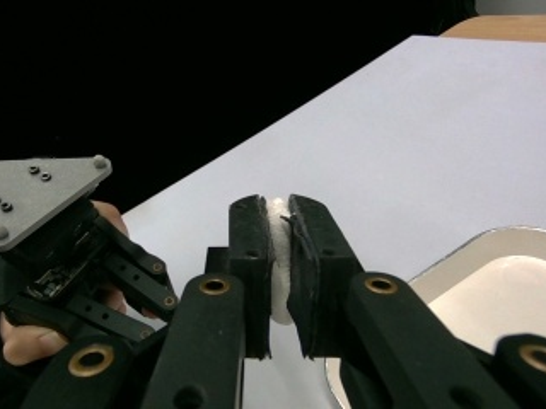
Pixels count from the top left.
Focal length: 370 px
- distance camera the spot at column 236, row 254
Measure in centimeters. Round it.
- 8 centimeters.
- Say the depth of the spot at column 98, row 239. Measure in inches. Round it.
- 7 inches.
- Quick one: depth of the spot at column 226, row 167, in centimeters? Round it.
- 47 centimeters.
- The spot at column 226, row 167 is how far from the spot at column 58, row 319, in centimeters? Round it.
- 32 centimeters.
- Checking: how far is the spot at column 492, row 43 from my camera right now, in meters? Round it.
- 0.44 meters.
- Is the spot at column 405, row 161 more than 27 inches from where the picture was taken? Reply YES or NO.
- NO.
